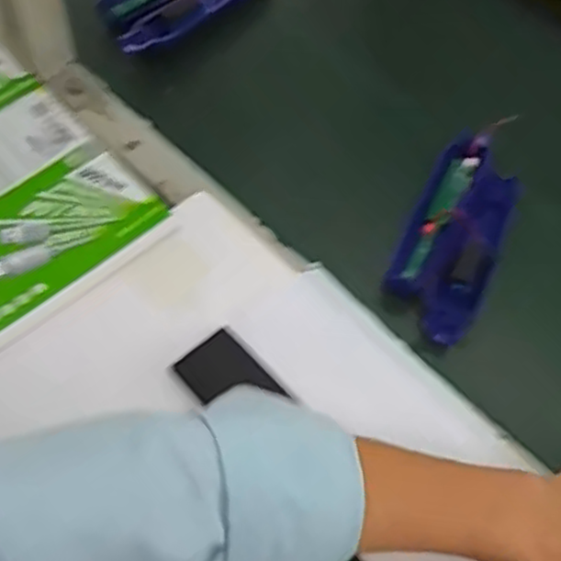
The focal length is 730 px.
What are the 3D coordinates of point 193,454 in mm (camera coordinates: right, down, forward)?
(-38, 76, 314)

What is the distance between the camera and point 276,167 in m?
0.90

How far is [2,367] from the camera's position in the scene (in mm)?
489

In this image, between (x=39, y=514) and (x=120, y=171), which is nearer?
(x=39, y=514)

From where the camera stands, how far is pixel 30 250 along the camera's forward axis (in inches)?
21.37

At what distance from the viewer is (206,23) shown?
0.68m

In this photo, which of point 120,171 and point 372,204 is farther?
point 372,204

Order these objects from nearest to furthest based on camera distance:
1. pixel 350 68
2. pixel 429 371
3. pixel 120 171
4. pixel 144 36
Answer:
pixel 429 371 → pixel 120 171 → pixel 144 36 → pixel 350 68

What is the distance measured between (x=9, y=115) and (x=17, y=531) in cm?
43.7

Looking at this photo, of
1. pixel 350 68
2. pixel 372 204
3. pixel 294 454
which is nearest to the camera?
pixel 294 454

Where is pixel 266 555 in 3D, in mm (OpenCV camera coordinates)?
(-6, 130, 337)

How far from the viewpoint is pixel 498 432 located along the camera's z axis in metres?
0.51

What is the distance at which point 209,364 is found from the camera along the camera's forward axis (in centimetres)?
51.1

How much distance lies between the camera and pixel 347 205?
0.95m

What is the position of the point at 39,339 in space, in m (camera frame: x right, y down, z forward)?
(-0.170, 0.041, 0.503)

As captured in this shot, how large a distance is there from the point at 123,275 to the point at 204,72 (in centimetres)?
30.4

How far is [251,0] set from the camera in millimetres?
700

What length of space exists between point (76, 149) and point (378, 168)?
442mm

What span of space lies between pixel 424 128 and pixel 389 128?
43 mm

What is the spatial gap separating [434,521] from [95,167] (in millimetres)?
382

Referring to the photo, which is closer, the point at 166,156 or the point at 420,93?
the point at 166,156

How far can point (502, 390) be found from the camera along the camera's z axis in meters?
0.56

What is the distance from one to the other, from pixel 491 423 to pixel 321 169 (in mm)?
484
